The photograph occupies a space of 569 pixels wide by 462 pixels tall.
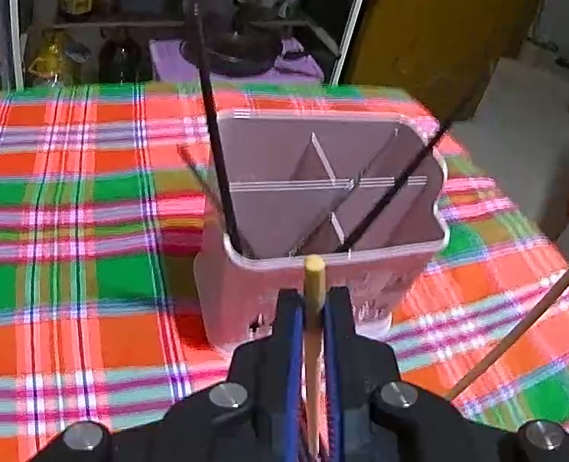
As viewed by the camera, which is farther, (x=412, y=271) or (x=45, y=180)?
(x=45, y=180)

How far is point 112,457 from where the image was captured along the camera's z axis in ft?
0.223

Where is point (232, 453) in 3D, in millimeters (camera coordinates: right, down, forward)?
(-9, 38, 74)

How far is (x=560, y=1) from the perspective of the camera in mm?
2905

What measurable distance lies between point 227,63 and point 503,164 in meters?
1.339

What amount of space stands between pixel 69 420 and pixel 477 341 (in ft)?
1.043

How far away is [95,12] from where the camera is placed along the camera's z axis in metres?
1.310

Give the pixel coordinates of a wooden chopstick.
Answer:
(312, 328)

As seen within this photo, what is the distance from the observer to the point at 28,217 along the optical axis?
358 millimetres

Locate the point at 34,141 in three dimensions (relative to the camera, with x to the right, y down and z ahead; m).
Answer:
(-0.262, -0.086, 0.435)

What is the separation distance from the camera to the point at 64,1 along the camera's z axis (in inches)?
48.18

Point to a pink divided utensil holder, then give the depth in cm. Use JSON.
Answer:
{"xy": [247, 294], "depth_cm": 27.5}

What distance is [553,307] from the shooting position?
1.320 feet

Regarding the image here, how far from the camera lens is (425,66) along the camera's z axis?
1.740m

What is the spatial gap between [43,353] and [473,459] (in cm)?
29.9

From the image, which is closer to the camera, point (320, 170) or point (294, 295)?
point (294, 295)

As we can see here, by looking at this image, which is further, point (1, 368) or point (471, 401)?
point (471, 401)

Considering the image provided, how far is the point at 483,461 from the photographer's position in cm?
6.7

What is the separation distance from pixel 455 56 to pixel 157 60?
1.197 metres
